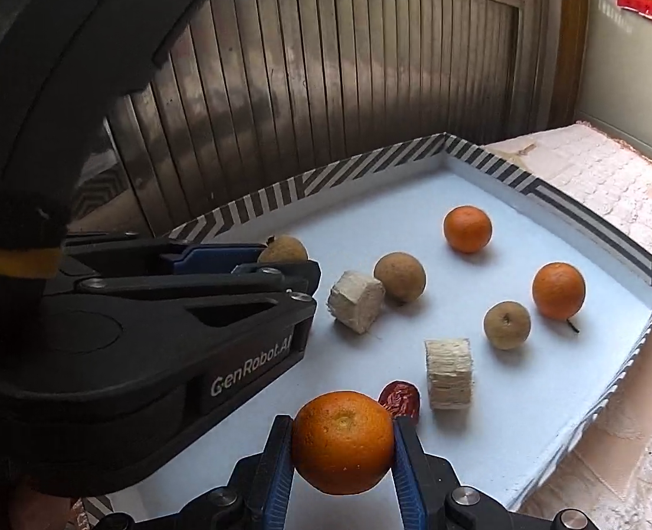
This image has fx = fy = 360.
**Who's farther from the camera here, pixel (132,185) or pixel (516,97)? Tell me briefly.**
Pixel (516,97) is deeper.

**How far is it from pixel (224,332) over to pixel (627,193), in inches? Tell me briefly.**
Around 17.6 inches.

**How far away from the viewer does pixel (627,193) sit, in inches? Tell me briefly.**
Maybe 12.1 inches.

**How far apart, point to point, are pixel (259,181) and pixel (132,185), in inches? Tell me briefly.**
~5.3 inches

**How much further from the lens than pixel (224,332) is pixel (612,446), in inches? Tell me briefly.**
Just about 2.0 inches.

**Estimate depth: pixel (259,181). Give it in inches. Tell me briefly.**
Maybe 14.9 inches.

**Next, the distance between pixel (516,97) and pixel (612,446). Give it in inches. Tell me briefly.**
It's about 25.0 inches.

